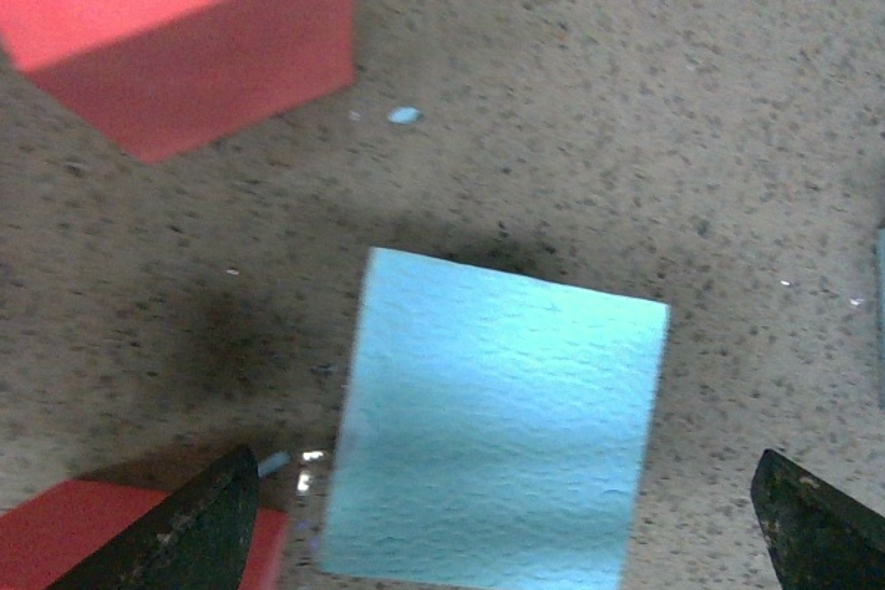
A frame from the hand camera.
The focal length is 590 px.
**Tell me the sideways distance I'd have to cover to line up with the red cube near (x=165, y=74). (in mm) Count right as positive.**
-65

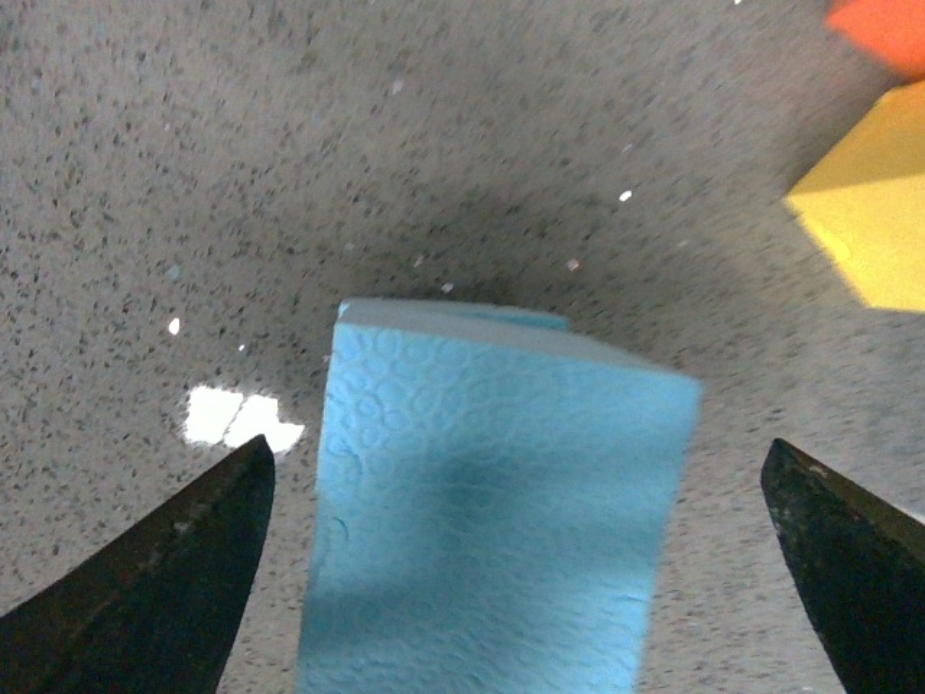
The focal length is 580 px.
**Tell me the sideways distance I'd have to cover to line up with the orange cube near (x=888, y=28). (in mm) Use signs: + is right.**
+147

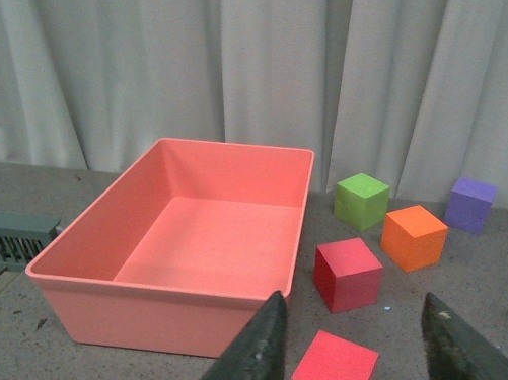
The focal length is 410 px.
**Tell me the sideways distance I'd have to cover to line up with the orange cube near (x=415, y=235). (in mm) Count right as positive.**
+126

